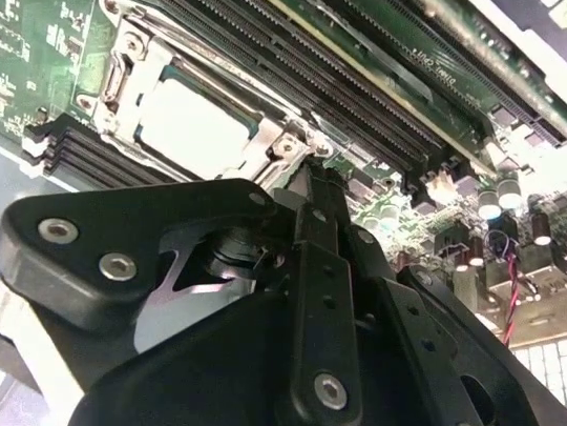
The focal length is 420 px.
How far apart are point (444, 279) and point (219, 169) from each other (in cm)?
12.3

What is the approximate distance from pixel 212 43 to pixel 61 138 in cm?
9.8

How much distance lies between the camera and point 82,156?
0.694ft

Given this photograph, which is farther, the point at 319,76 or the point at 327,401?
the point at 319,76

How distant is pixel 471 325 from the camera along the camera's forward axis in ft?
0.34

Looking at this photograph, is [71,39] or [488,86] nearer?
[488,86]

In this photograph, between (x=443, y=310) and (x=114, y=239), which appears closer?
(x=114, y=239)

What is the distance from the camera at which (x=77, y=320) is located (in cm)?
6.9

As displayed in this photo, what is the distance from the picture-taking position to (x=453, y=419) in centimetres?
6.5

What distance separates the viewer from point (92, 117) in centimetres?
19.2

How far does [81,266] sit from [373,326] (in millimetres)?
60

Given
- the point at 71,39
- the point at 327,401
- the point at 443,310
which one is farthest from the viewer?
the point at 71,39

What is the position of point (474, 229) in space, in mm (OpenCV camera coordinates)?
(85, 7, 184)

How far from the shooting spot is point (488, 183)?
163mm

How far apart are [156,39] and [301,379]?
0.432 feet

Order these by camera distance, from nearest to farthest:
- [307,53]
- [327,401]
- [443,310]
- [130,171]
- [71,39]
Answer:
[327,401], [443,310], [307,53], [71,39], [130,171]

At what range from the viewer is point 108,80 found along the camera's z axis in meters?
0.17

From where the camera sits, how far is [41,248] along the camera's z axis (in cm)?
6.8

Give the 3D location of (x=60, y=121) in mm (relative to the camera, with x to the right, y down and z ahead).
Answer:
(-105, -43, 195)

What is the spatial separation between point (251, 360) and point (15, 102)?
19.8 cm

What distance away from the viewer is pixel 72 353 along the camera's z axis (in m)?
0.07

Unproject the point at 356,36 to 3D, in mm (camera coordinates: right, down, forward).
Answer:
(20, -49, 114)

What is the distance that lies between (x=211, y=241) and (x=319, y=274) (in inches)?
1.23
